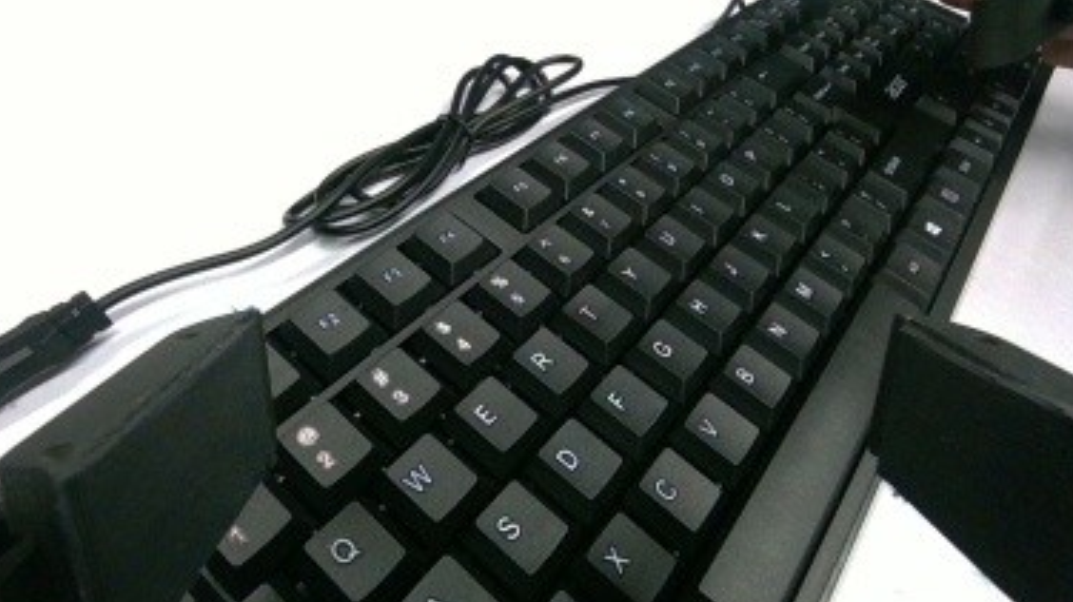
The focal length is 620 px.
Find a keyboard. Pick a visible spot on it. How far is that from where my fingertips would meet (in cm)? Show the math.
Where the fingertips would meet: pixel (569, 332), depth ≈ 11.4 cm
Keyboard: pixel (572, 372), depth ≈ 14.0 cm
Forward = object depth − fingertip depth = 14.0 − 11.4 = 2.6 cm
Right of the fingertips ≈ 0.3 cm
Down from the fingertips ≈ 1.1 cm
Straight-line distance = √(forward² + right² + down²) = √(2.6² + 0.3² + 1.1²) = 2.8 cm
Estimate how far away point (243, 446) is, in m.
0.081
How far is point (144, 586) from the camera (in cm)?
6.4
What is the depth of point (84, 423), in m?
0.061
